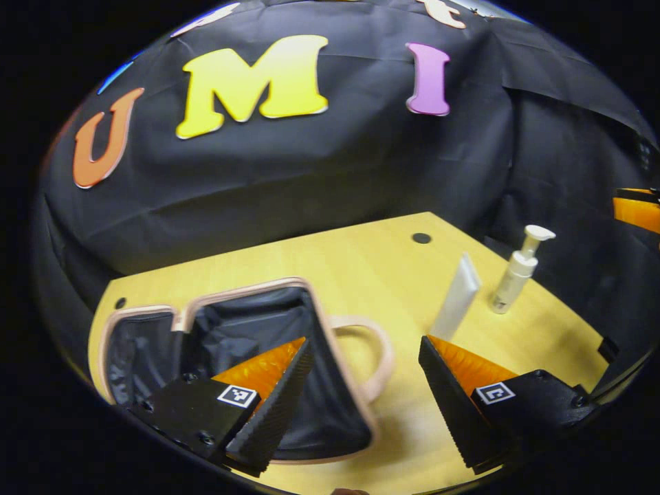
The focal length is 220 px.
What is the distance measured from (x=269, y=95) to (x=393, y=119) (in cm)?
29.2

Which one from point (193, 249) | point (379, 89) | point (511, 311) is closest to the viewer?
point (511, 311)

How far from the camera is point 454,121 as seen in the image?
44.6 cm

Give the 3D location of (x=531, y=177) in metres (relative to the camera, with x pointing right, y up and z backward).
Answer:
(0.665, 0.283, -0.465)

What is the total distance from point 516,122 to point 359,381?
3.050ft

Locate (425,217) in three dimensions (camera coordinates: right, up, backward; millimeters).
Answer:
(282, 104, -600)

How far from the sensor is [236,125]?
35.3 cm

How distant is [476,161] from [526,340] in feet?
1.966

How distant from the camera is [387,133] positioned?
1.445 feet

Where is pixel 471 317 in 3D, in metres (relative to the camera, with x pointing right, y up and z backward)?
(0.231, -0.135, -0.289)

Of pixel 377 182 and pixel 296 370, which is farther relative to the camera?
pixel 377 182

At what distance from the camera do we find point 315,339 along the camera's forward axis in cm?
27.2

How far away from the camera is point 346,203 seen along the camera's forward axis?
52.6 centimetres

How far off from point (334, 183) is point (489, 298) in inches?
17.07

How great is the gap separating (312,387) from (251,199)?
0.419 metres

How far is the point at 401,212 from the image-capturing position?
0.581 metres

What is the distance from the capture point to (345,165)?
0.465 m

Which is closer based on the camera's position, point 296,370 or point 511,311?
point 296,370

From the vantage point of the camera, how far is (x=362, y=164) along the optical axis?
47.4cm

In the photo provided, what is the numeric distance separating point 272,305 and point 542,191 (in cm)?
88.6

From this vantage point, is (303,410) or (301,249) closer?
(303,410)

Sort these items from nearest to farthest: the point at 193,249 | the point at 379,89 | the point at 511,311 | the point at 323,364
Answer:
the point at 323,364, the point at 511,311, the point at 379,89, the point at 193,249

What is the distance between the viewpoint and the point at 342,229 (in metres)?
0.564
